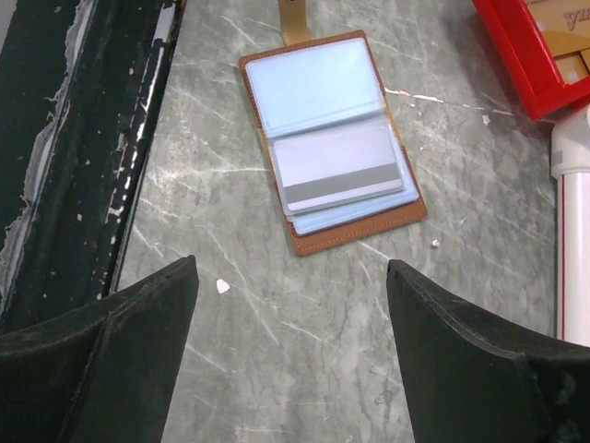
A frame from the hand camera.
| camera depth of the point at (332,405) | 278mm |
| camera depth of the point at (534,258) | 300mm |
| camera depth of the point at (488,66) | 325mm |
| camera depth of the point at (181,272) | 134mm |
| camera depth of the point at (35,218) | 289mm |
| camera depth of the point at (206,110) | 309mm |
